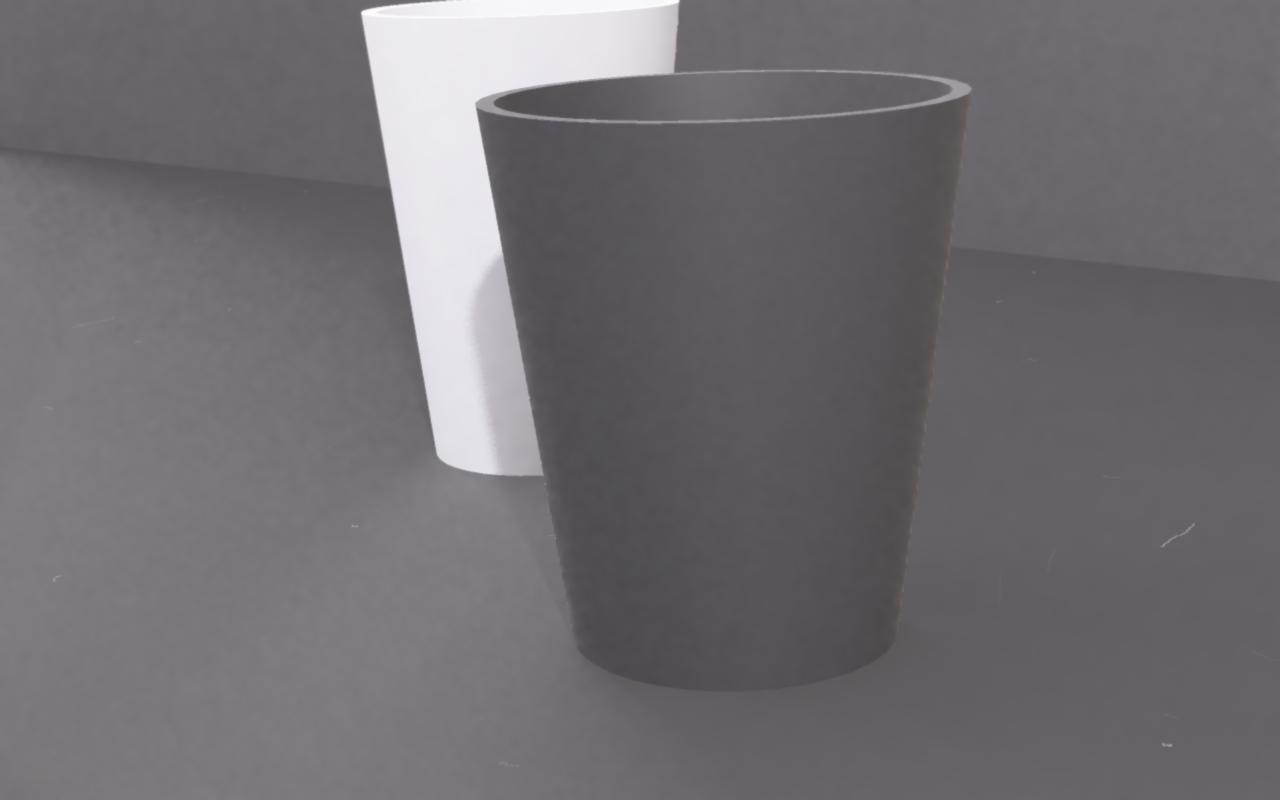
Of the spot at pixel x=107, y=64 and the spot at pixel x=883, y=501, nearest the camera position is the spot at pixel x=883, y=501.
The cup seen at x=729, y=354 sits 30.9 cm from the camera.
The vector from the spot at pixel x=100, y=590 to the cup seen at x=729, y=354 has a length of 14.9 cm.
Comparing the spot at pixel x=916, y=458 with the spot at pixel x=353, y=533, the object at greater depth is the spot at pixel x=353, y=533.
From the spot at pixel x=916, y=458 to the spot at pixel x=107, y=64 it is 77.8 cm.
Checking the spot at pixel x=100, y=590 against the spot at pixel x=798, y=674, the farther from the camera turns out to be the spot at pixel x=100, y=590.
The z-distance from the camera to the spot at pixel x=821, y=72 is 36.6 cm.
